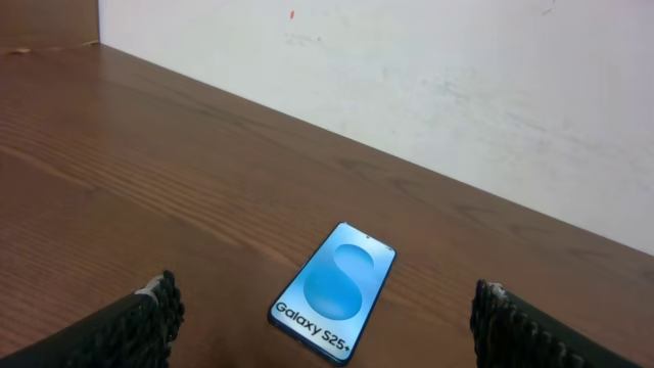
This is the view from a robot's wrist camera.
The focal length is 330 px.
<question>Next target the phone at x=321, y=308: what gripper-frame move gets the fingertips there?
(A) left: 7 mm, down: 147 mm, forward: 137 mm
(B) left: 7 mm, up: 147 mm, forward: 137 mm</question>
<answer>A</answer>
